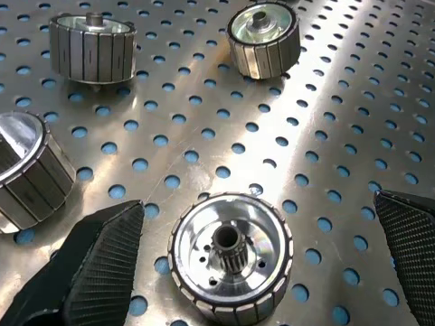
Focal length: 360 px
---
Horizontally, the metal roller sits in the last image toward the left.
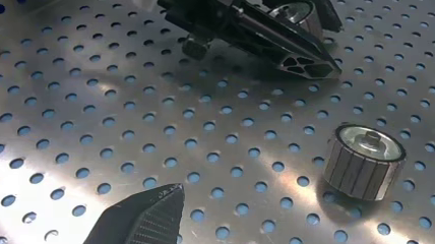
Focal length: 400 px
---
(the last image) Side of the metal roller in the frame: right.
